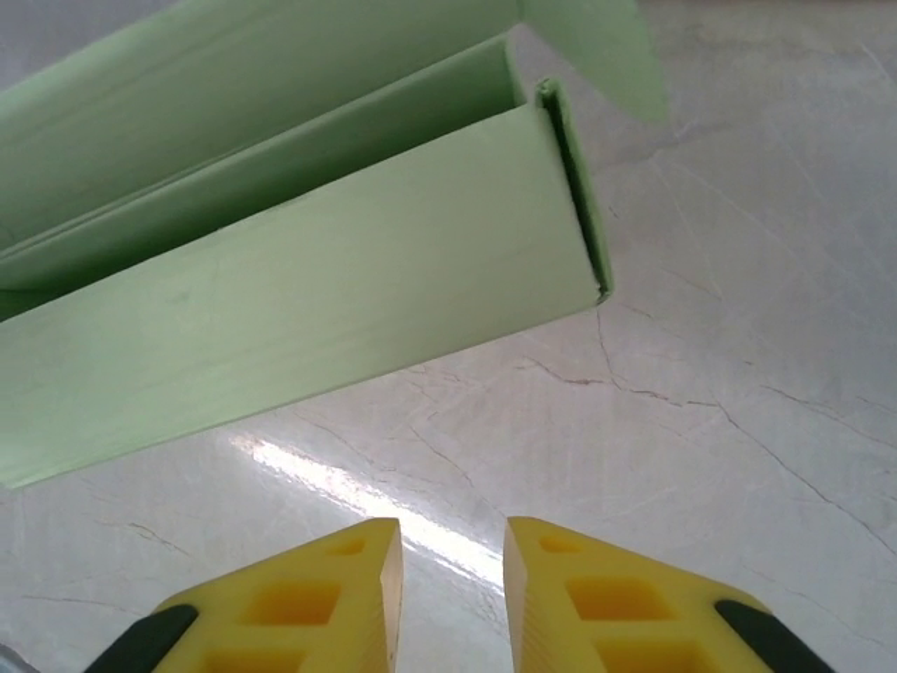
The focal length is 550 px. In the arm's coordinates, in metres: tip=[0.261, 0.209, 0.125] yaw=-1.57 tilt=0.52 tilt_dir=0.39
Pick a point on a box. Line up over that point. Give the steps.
Box: pixel (310, 281)
Going straight down, the gripper lands at: (515, 436)
Gap right in the picture: about -0.028 m
Gap up in the picture: about 0.047 m
Picture right, in the arm's axes = (cos(yaw), sin(yaw)) = (cos(-1.57), sin(-1.57)) = (0.001, -1.000)
Picture up, in the arm's axes = (-sin(yaw), cos(yaw)) = (1.000, 0.001)
Move = gap right * picture right + gap up * picture up = -0.028 * (0.001, -1.000) + 0.047 * (1.000, 0.001) = (0.047, 0.028) m
Goal = tip + move = (0.261, 0.209) + (0.047, 0.028) = (0.308, 0.237) m
Length of the move = sqrt(0.047^2 + 0.028^2) = 0.055 m
Lined up before moving (within 0.02 m)? 0.055 >= 0.02, so no
